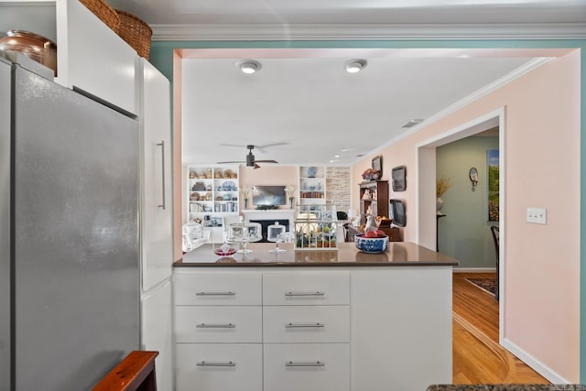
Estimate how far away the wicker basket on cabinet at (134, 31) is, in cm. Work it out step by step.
Edges: (116, 10), (151, 46)
Physical span: about 27.3 cm
Span in pixels = sqrt((151 - 116)^2 + (46 - 10)^2) = 50 px
Focal length: about 270 px
Depth = focal length * physical span / span in pixels = 270 * 27.3 / 50 = 147.4 cm
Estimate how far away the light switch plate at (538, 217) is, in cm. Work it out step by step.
Edges: (526, 216), (546, 216)
Physical span: about 15.6 cm
Span in pixels = 546 - 526 = 20 px
Depth = focal length * physical span / span in pixels = 270 * 15.6 / 20 = 210.6 cm
